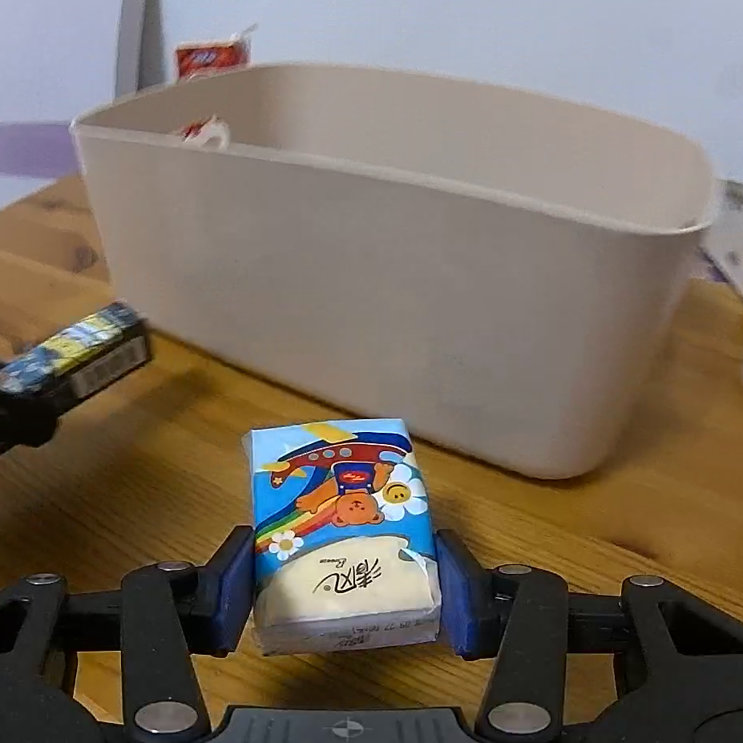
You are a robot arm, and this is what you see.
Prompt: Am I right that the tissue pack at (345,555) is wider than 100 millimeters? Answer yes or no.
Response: No.

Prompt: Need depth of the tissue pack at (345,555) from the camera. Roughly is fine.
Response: Maybe 5 inches.

